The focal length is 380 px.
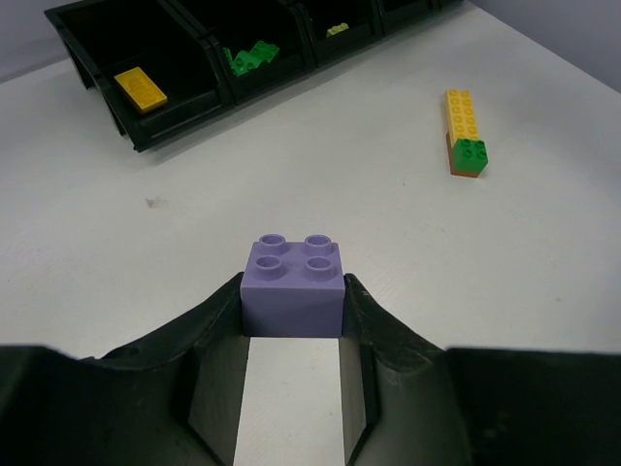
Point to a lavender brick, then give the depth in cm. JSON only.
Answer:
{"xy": [293, 275], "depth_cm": 11.8}

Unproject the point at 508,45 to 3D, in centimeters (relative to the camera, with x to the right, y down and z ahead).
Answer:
(31.4, -30.1, 58.2)

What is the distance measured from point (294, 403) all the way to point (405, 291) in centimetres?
14.5

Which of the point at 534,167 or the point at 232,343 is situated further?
the point at 534,167

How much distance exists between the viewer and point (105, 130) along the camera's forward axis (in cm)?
42.6

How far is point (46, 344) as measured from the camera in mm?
312

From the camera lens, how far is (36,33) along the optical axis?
0.46 meters

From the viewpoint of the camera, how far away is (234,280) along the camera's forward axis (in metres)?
0.13

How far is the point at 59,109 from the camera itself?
435 mm

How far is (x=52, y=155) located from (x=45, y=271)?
13.8 cm

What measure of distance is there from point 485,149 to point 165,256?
0.36 metres

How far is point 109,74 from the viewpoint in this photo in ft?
1.52

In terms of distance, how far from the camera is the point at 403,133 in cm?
46.8

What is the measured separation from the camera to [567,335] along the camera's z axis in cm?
35.8

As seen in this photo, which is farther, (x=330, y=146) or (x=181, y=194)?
(x=330, y=146)

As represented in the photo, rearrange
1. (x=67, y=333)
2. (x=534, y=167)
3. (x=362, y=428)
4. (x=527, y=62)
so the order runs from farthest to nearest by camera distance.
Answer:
(x=527, y=62) → (x=534, y=167) → (x=67, y=333) → (x=362, y=428)

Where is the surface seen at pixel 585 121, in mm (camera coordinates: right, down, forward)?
(380, -159, 511)

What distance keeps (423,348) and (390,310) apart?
0.938 feet
